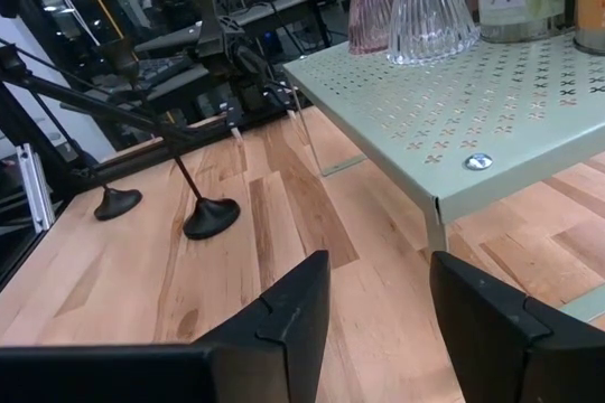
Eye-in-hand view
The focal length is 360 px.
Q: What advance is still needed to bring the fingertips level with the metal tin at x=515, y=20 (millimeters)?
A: 157
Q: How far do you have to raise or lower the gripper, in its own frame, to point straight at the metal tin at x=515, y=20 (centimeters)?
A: up: 8.4
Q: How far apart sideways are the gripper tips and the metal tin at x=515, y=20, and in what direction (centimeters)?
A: right: 9.1
